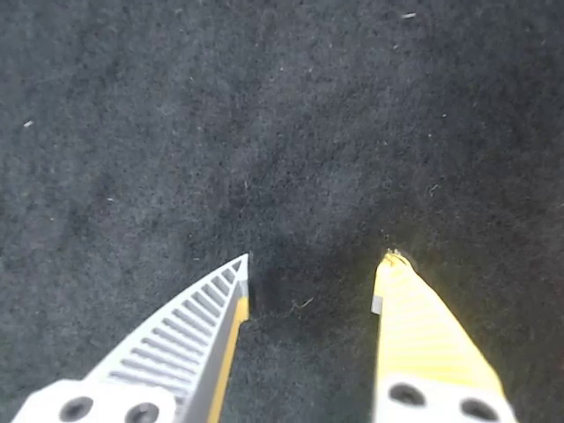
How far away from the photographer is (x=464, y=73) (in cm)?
12.4

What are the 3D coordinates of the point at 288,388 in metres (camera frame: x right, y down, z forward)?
(0.006, 0.063, 0.139)

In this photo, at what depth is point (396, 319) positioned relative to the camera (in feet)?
0.330

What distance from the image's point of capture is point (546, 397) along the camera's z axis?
0.449ft

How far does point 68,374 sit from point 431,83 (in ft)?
0.508

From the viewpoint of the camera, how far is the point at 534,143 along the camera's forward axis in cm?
12.7

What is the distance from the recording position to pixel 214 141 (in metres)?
0.129

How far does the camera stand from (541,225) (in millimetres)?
130

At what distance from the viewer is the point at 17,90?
0.129 meters

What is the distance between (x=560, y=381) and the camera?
0.448 ft

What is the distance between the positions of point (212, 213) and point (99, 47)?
0.063 meters

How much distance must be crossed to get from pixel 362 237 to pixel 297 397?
60mm

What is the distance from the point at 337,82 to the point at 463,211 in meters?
0.058

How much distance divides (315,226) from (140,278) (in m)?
0.061

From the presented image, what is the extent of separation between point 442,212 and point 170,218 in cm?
8.9

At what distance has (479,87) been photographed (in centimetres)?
12.5

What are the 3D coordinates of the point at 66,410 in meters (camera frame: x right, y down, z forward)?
(-0.036, 0.035, 0.069)

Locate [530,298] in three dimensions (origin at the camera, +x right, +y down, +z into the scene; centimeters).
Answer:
(8.6, 3.0, 13.3)
